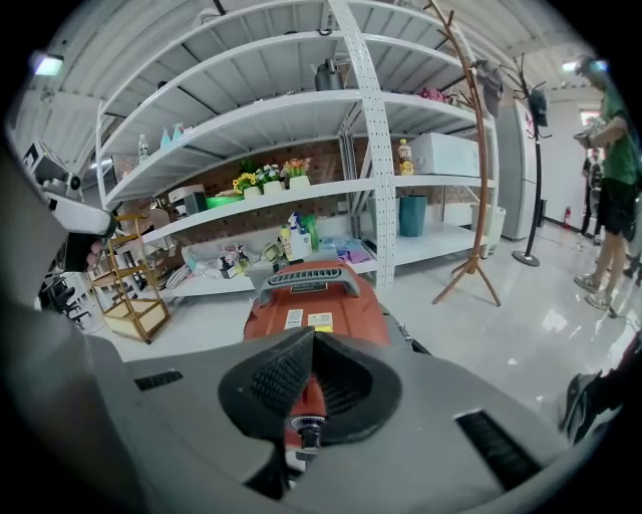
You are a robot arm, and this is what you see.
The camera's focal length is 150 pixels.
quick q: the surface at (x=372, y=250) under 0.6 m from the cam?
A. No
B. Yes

A.

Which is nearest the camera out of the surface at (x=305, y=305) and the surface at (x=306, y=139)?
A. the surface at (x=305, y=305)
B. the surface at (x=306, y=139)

A.

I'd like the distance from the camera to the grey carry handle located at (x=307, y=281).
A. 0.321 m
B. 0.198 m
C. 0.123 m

B.

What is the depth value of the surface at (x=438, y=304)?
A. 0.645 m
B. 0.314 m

A.

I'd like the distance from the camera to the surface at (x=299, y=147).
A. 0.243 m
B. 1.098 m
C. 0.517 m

B.

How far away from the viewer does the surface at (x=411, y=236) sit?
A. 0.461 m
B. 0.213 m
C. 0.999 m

C.

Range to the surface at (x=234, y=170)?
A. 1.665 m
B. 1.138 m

B.

